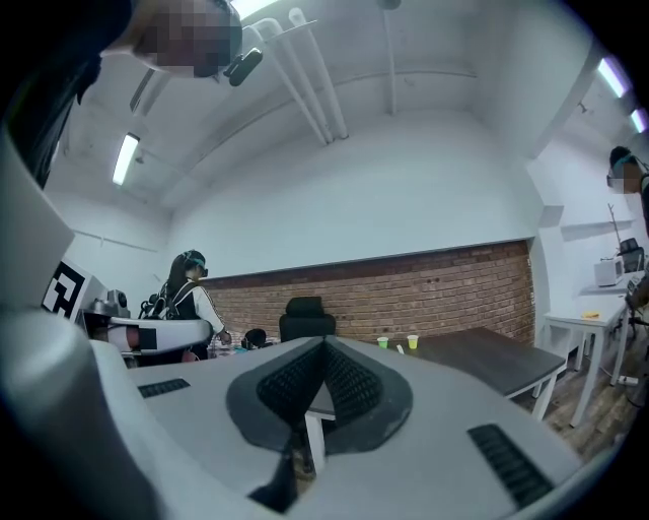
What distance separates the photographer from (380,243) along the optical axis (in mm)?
1079

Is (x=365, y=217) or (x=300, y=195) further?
(x=300, y=195)

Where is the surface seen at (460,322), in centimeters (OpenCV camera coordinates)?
(103.8, 47.2, 88.6)

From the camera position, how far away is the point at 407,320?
1032 mm

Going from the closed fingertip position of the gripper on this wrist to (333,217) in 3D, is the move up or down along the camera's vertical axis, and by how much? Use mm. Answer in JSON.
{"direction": "up", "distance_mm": 405}

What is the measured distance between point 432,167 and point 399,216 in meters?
0.60

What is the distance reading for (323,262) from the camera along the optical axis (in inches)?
46.94

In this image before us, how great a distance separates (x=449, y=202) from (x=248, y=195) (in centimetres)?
202.5

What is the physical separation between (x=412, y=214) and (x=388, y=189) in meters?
0.29

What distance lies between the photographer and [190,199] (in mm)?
2293

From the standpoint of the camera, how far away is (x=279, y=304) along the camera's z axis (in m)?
1.41

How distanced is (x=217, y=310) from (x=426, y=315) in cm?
225.7

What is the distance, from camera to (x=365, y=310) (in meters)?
1.15

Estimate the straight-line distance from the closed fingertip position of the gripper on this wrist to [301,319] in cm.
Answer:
117.3

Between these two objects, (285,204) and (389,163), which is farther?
(285,204)

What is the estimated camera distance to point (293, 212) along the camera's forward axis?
1377mm

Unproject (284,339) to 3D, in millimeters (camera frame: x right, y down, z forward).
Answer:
(-327, 650, 1151)

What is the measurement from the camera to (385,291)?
1.13 meters

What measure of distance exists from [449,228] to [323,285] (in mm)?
1096

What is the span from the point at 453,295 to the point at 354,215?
998 mm

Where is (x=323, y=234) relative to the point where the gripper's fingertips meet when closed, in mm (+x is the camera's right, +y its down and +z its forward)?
(4, -268, 1130)

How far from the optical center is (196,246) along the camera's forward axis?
1.87 metres

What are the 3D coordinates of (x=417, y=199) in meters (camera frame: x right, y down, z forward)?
(0.725, -0.474, 1.042)

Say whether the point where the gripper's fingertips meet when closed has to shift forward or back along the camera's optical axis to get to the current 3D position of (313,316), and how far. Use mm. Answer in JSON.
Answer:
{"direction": "forward", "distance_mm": 1054}

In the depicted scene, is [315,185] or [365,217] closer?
[365,217]
